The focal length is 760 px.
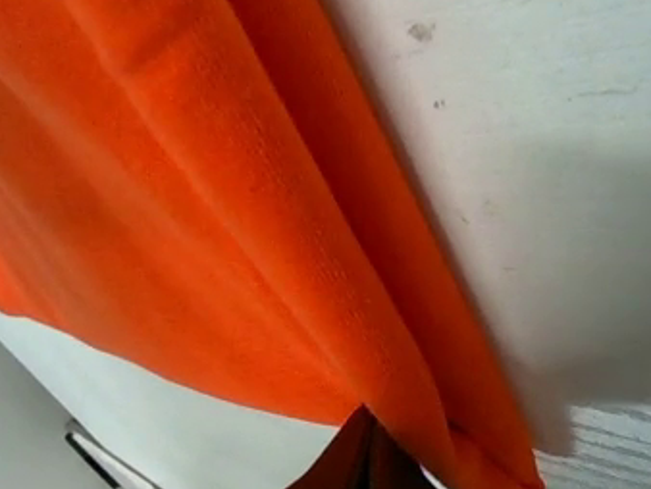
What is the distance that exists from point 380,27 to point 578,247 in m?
0.03

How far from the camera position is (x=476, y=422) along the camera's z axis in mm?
109

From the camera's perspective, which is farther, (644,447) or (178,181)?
(178,181)

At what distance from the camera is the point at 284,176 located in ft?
0.30

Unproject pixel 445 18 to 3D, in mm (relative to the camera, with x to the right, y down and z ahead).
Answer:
(11, -21, 72)

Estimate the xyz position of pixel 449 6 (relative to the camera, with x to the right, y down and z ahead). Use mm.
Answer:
(11, -21, 70)

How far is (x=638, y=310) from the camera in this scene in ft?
0.25

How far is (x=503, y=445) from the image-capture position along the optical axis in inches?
4.33

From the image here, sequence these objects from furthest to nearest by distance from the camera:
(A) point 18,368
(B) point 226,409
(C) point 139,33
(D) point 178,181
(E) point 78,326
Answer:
(A) point 18,368 > (B) point 226,409 > (E) point 78,326 > (D) point 178,181 > (C) point 139,33

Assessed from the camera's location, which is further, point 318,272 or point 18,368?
point 18,368

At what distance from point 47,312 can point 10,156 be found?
0.08 m

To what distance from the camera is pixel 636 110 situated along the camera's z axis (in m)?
0.06

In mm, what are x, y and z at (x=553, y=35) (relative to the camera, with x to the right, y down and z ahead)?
(19, -17, 64)

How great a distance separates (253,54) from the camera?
0.287 feet

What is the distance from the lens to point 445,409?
0.11 metres

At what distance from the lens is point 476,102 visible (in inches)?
2.97

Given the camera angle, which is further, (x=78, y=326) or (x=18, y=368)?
(x=18, y=368)

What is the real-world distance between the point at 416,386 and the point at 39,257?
0.413ft

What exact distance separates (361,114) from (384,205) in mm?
12

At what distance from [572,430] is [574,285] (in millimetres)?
30

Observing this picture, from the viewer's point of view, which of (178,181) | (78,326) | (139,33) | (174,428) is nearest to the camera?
(139,33)

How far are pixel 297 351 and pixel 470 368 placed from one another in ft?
0.13

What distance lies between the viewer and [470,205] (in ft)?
0.28
